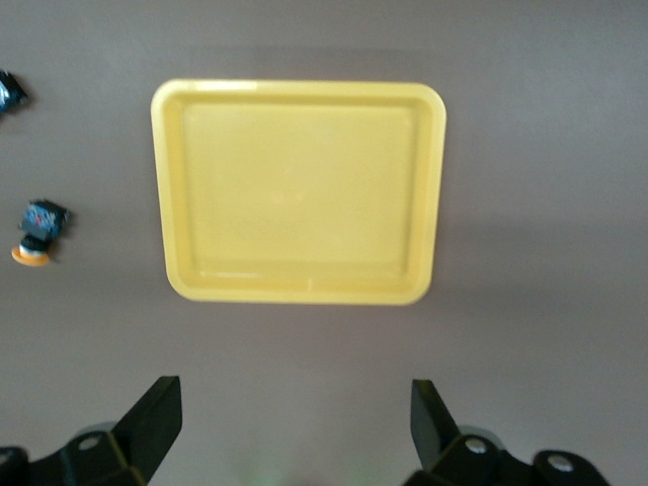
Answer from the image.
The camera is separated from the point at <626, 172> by 48 cm.
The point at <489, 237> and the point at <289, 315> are 28 cm apart.
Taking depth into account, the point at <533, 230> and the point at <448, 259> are 11 cm apart.
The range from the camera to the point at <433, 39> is 44 cm.
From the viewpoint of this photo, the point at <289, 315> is 54 cm away.
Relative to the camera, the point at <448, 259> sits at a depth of 51 cm.
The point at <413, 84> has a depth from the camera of 44 cm.
